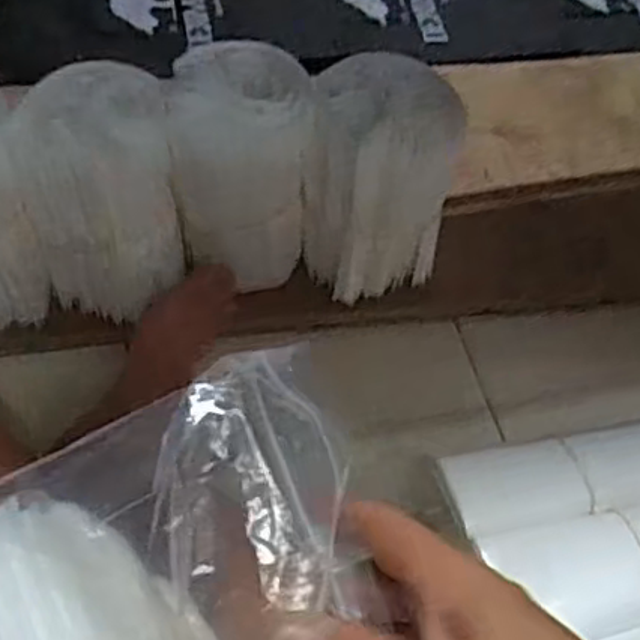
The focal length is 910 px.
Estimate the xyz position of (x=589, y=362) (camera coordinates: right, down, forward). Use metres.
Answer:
(0.244, 0.039, 0.826)

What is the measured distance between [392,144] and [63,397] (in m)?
0.34

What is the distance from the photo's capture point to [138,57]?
107.6 centimetres

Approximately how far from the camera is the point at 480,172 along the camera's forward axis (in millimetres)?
951

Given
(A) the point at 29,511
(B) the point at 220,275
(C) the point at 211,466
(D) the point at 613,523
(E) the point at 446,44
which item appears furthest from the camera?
(E) the point at 446,44

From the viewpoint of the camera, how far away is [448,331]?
2.841 feet

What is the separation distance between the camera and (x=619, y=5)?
1.18 m

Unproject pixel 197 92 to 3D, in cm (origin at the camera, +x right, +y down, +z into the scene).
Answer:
(-9.8, -18.1, 72.7)

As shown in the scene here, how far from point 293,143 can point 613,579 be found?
39.3 centimetres

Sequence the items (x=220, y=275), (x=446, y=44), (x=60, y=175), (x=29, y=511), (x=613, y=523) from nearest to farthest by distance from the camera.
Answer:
(x=29, y=511), (x=613, y=523), (x=60, y=175), (x=220, y=275), (x=446, y=44)

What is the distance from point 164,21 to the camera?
1.11 m

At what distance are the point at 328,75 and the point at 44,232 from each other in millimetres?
262

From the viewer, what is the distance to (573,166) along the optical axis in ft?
3.17

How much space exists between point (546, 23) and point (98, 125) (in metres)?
0.69

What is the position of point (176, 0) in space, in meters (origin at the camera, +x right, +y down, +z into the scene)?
(-0.178, -0.396, 1.134)

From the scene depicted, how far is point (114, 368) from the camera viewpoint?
0.75 meters

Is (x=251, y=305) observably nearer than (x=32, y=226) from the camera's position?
No

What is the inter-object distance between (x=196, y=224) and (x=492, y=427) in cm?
30.7

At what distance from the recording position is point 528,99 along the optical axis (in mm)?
1025

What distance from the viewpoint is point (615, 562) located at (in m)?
0.56

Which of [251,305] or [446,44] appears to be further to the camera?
[446,44]

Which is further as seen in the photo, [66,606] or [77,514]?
[77,514]

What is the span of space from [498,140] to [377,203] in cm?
30.1
